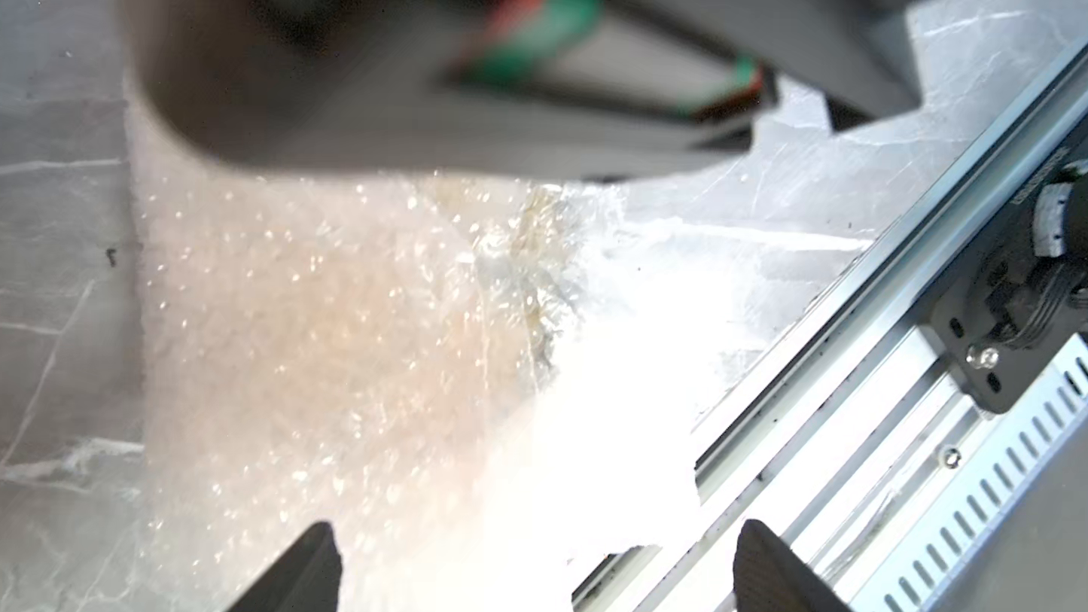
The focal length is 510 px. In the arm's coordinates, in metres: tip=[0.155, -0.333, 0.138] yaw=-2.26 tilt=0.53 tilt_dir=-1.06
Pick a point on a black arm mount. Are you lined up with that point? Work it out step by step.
Black arm mount: pixel (1043, 179)
Going straight down, the gripper lands at: (481, 394)
Gap right in the picture ≈ 0.292 m
Gap up in the picture ≈ 0.093 m
Picture right, in the arm's axes = (cos(yaw), sin(yaw)) = (cos(-2.26), sin(-2.26)) = (-0.636, -0.772)
Picture up, in the arm's axes = (-sin(yaw), cos(yaw)) = (0.772, -0.636)
Move = gap right × picture right + gap up × picture up = 0.292 × (-0.636, -0.772) + 0.093 × (0.772, -0.636) = (-0.114, -0.285) m
Target = tip + move = (0.155, -0.333) + (-0.114, -0.285) = (0.041, -0.618) m
Distance to move = √((-0.114)² + (-0.285)²) = 0.307 m
Lined up (within 0.02 m)? 0.307 ≥ 0.02, so no
